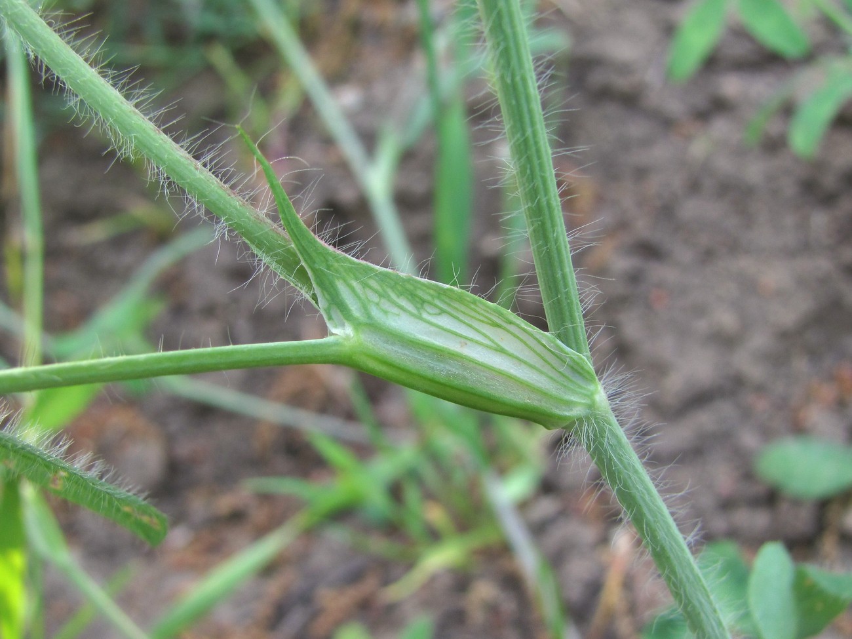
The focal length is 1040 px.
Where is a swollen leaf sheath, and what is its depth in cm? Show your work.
Location: (442, 335)
Edge pixels: (243, 136), (603, 409)
Apparent size = sqrt((603 - 243)**2 + (409 - 136)**2) = 452 px
Actual size ~ 2.5 cm
Distance = focal length * actual size / apparent size = 1040 * 2.5 / 452 = 5.8 cm
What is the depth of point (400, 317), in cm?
5.7
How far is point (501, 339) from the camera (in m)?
0.058
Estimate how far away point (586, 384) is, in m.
0.059
